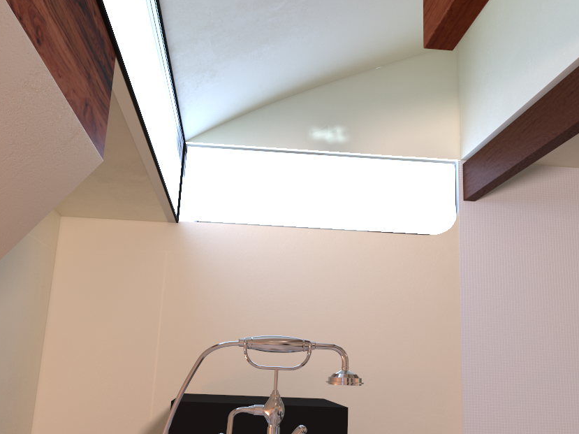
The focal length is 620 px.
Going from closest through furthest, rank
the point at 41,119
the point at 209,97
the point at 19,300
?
the point at 41,119, the point at 19,300, the point at 209,97

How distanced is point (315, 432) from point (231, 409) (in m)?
0.43

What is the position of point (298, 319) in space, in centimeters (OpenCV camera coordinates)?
(6, 71, 424)

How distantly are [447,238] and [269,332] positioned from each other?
1.46 metres

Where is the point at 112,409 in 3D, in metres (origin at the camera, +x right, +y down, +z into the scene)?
(-1.16, 1.26, 3.98)

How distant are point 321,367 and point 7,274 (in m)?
2.08

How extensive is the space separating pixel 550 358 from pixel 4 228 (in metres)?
3.86

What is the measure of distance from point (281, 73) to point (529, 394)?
2792 millimetres

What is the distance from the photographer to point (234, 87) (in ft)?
13.4

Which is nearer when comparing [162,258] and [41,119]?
[41,119]

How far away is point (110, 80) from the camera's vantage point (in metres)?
1.95

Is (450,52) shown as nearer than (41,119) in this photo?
No

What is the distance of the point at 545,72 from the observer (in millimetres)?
3499

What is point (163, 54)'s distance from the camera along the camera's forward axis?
3233 millimetres

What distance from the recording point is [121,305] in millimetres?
4146

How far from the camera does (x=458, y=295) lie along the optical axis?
440cm

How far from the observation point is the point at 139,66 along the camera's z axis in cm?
268

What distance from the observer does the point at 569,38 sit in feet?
10.7

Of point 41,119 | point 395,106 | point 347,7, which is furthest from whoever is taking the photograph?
point 395,106

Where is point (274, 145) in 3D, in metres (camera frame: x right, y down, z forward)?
(-0.11, -0.52, 4.58)

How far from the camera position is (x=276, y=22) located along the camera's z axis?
11.7 ft

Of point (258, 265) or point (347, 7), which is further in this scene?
point (258, 265)

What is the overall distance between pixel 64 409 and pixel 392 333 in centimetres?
225
